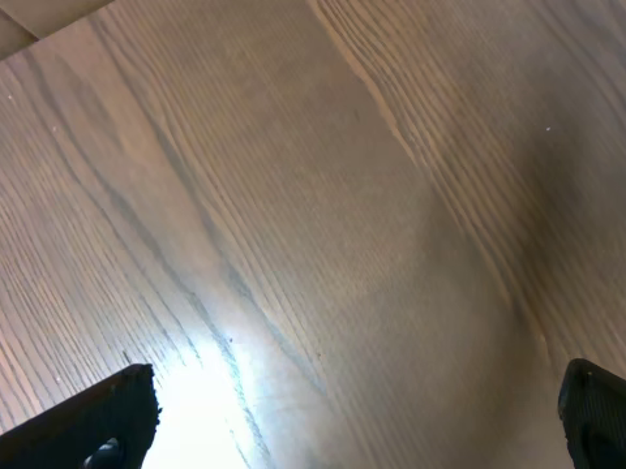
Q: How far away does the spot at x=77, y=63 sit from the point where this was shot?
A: Roughly 41.9 centimeters.
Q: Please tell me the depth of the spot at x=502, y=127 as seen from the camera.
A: Roughly 39.2 centimeters.
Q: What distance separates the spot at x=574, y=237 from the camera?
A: Roughly 37.6 centimeters.
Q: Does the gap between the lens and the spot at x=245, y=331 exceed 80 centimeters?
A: No.
